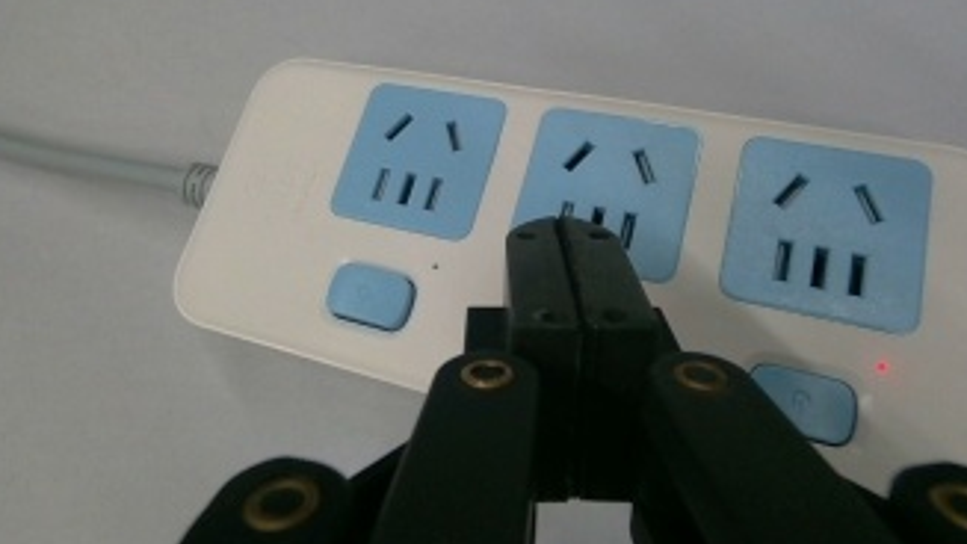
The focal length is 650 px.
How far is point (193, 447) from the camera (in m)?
0.16
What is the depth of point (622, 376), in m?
0.07
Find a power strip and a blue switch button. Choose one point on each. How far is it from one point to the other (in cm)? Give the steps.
Power strip: at (820, 240), depth ≈ 11.9 cm
Blue switch button: at (371, 294), depth ≈ 13.4 cm
Offset in the image plane ≈ 8.7 cm
Depth offset = 13.4 − 11.9 = 1.5 cm
Distance = √(offset in the image plane² + depth offset²) = √(8.7² + 1.5²) = 8.8 cm
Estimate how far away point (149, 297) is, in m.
0.18
